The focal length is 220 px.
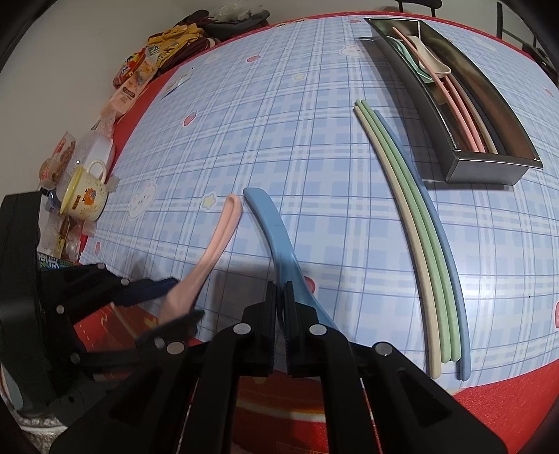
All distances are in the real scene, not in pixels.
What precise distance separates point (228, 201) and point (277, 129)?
88 millimetres

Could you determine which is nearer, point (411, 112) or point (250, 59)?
point (411, 112)

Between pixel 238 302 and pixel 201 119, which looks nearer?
pixel 238 302

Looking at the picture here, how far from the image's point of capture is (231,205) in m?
0.177

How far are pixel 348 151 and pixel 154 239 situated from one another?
0.217 metres

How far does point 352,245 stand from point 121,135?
2.042 feet

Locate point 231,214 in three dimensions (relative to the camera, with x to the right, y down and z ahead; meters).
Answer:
(-0.039, -0.015, 0.175)

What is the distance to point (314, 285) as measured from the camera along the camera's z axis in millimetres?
137

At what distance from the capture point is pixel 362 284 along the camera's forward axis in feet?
0.413

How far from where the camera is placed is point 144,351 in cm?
10.1

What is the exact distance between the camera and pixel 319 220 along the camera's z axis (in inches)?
5.90

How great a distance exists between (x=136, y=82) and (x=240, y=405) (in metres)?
0.902

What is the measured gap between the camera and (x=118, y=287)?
12.8 centimetres

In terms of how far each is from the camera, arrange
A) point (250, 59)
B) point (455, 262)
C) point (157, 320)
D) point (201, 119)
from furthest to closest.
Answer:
point (250, 59)
point (201, 119)
point (157, 320)
point (455, 262)

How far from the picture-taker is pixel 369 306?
0.120 m

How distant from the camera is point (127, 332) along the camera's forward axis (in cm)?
19.2

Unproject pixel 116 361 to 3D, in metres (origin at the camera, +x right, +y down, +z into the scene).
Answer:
(-0.095, 0.075, 0.081)

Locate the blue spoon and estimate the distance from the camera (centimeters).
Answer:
(271, 224), 15.7 centimeters
